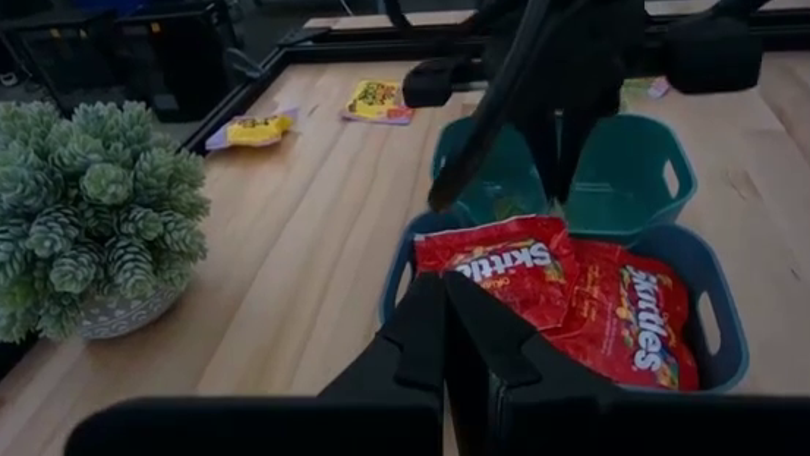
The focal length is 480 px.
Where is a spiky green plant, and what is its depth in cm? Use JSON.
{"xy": [62, 230], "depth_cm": 22.7}
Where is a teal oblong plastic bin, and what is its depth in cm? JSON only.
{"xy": [501, 194], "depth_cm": 32.0}
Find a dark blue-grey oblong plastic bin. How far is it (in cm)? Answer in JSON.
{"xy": [668, 244], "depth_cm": 24.8}
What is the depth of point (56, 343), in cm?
31.2
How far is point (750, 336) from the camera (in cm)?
25.6
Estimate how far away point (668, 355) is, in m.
0.205
